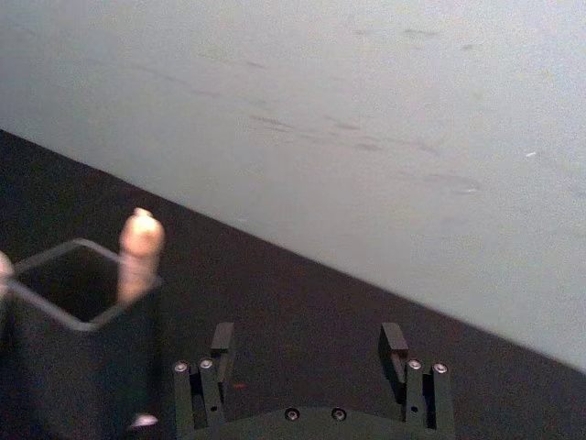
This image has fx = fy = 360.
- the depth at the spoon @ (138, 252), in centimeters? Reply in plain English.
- From where the picture was taken, the spoon @ (138, 252) is about 17.9 centimeters away.
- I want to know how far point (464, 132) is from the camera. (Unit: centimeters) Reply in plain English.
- Measured from the camera, point (464, 132) is 36.5 centimeters away.
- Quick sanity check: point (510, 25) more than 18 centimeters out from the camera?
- yep
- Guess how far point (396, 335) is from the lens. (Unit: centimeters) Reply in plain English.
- Seen from the camera, point (396, 335) lies at a depth of 15.1 centimeters.
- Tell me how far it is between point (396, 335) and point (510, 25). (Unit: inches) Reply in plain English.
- Point (396, 335) and point (510, 25) are 12.5 inches apart.
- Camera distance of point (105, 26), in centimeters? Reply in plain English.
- The distance from the camera to point (105, 26) is 49.3 centimeters.
